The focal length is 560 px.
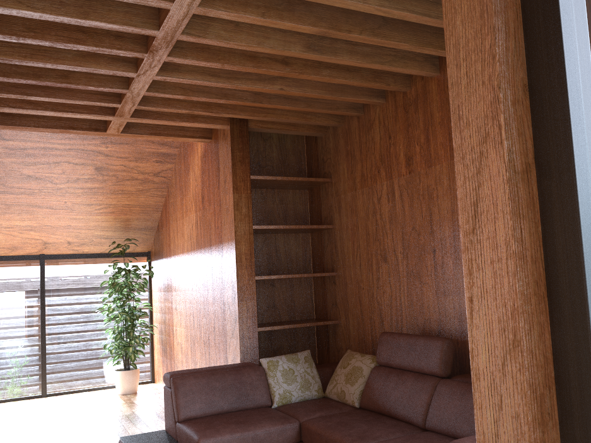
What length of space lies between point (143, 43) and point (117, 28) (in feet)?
0.99

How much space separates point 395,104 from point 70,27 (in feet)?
6.65

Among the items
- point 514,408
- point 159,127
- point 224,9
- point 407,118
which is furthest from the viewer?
point 159,127

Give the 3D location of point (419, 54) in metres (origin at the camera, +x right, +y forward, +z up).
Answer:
(0.73, 3.29, 0.98)

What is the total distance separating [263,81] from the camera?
136 inches

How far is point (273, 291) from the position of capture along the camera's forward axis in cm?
463

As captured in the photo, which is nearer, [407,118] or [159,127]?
[407,118]

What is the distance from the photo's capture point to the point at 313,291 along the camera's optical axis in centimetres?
479

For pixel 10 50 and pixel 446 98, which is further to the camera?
pixel 446 98

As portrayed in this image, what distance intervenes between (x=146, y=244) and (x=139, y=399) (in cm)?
182

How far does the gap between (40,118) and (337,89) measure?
2130 mm

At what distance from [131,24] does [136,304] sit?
13.9 ft

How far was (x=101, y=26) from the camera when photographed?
254 cm

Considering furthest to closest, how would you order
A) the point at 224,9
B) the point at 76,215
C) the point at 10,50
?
1. the point at 76,215
2. the point at 10,50
3. the point at 224,9

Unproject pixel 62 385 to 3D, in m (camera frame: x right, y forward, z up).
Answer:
(-2.58, 6.22, -1.82)

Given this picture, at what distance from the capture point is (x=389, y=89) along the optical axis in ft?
11.7

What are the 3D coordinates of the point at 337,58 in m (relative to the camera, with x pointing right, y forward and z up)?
(0.22, 3.03, 0.88)

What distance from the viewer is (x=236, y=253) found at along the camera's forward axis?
4.09 metres

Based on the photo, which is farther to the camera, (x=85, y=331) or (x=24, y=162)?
(x=85, y=331)

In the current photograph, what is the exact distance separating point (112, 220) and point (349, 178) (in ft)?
10.1

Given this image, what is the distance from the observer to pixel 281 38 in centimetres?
289

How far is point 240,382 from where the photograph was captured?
3603mm

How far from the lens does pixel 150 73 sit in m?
3.11
